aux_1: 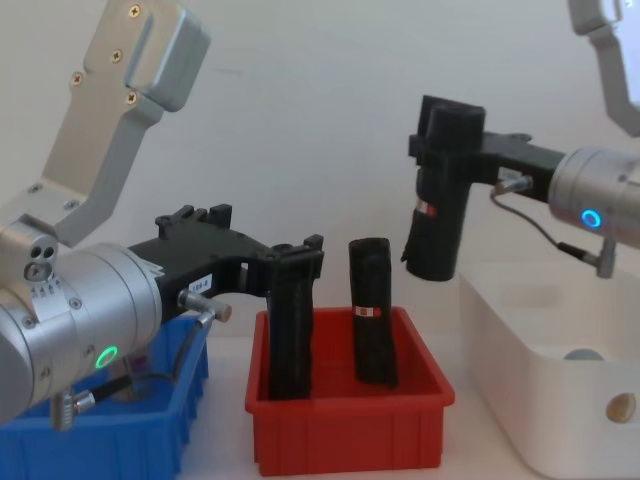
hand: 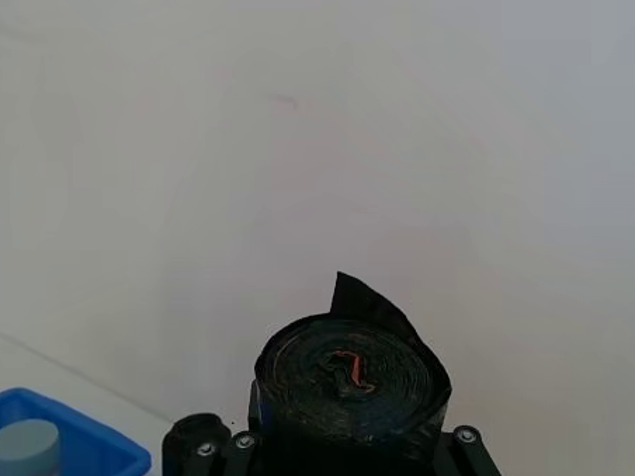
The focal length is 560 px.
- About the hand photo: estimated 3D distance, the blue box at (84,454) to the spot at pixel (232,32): 36.8 centimeters
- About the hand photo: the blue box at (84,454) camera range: 46.2 centimeters
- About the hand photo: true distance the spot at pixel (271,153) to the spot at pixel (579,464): 31.6 centimeters
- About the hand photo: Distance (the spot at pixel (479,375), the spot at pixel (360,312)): 28.2 centimeters
